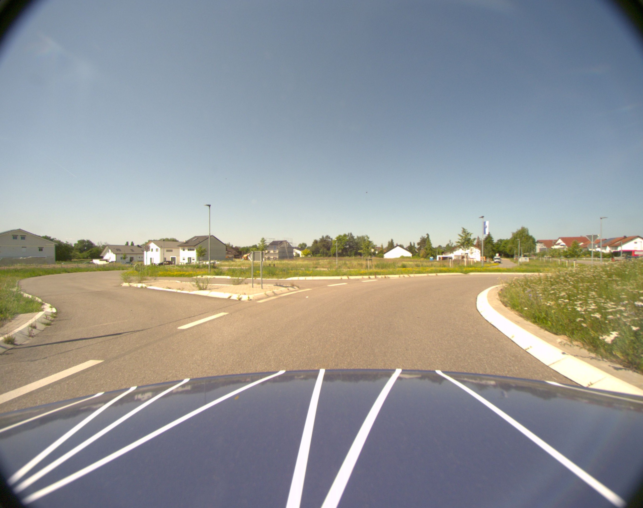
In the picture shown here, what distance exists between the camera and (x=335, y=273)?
18.0 m

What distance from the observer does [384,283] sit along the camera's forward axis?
14265 millimetres

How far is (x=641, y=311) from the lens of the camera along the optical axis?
4.21 m

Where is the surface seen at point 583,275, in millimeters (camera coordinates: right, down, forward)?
(8975, 660, 7760)

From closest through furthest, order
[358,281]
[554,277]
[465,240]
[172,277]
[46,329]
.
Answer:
[46,329] → [554,277] → [358,281] → [172,277] → [465,240]

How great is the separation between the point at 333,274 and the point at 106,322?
13.1 m

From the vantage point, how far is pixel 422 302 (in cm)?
802

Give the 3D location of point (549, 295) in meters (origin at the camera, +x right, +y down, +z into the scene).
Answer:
(6.17, 1.05, 6.16)

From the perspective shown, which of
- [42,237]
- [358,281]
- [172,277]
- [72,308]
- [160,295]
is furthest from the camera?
[42,237]

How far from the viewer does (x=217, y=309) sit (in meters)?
7.37

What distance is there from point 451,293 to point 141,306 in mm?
12456

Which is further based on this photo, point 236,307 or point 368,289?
point 368,289

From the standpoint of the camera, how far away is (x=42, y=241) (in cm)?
5869

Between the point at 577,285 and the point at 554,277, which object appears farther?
the point at 554,277

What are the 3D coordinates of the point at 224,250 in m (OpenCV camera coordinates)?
(-31.75, -1.93, 72.67)

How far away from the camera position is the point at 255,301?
8328mm

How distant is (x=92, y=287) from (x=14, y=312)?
989 cm

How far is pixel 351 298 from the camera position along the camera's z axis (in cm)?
920

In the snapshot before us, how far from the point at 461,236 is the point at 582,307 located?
22264mm

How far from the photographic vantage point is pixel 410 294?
10093mm

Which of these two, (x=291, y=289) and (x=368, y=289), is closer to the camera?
(x=291, y=289)

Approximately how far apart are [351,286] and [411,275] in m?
7.96

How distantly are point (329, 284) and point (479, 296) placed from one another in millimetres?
7566
